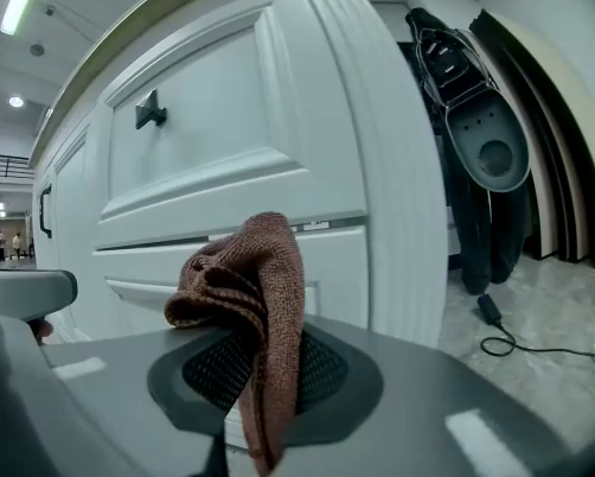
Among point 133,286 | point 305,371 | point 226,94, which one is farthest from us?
point 133,286

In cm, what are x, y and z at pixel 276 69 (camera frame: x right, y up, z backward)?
(-1.1, 11.4, -9.1)

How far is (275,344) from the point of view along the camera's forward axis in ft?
0.248

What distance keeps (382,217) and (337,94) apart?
0.078 meters

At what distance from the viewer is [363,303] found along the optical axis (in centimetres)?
10.3

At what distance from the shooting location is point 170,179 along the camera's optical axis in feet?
0.377

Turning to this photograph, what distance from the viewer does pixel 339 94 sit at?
8.8 cm

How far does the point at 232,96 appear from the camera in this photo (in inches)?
3.93

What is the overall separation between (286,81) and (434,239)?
134 mm

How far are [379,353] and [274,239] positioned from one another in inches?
2.54

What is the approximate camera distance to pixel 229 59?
0.095 m

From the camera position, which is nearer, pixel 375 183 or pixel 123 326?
pixel 375 183

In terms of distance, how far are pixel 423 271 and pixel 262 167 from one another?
11.4 centimetres

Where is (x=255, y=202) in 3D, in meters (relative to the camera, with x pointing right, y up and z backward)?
(-0.025, 0.022, -0.103)

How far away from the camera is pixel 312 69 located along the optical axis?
0.088 m

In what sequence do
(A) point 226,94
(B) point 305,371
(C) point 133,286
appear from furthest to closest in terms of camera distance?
(C) point 133,286, (A) point 226,94, (B) point 305,371

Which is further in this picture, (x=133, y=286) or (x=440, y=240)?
(x=133, y=286)

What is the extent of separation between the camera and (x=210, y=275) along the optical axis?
75mm

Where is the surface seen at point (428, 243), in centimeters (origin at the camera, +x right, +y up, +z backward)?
(7.7, -0.4, -9.4)

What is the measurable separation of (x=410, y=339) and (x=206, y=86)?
23.8cm

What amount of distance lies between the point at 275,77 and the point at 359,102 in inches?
2.30

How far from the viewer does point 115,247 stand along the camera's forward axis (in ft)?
0.429
